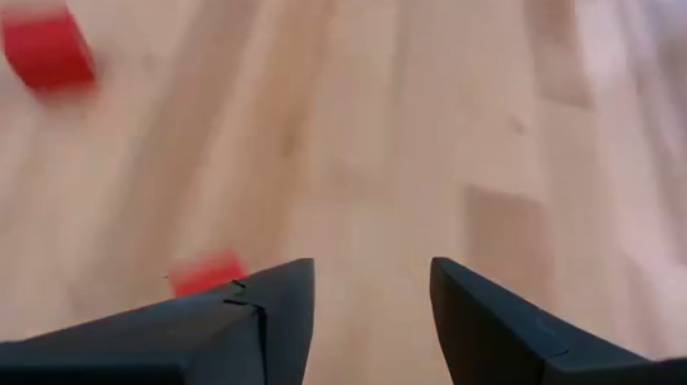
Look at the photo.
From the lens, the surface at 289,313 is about eight centimetres away.
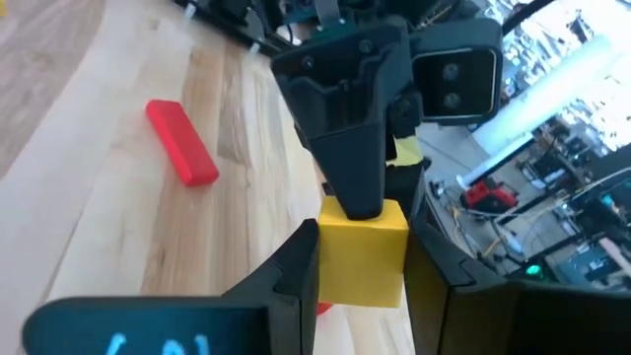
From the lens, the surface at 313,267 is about eight centimetres away.
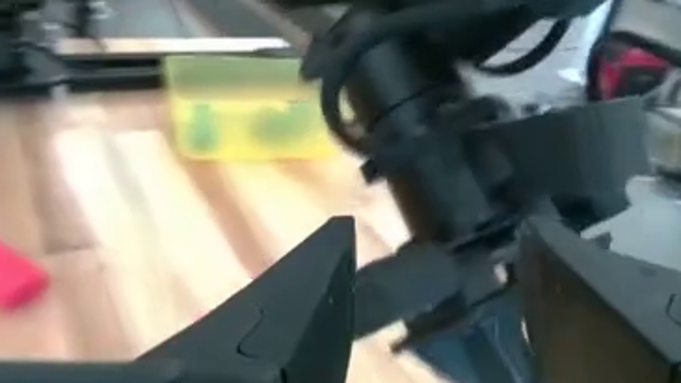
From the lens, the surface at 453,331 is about twenty-two centimetres away.
